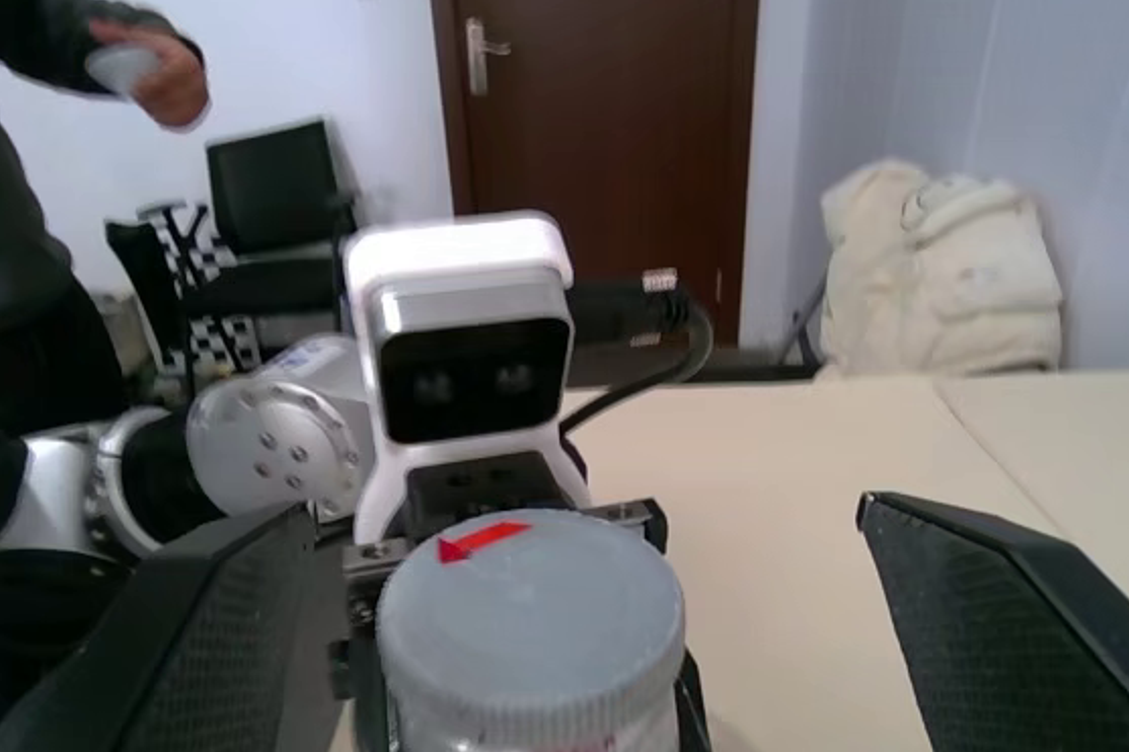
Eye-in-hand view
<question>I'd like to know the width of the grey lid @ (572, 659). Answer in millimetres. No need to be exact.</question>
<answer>41 millimeters.</answer>
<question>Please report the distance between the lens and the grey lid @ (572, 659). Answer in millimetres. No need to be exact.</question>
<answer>103 millimeters.</answer>
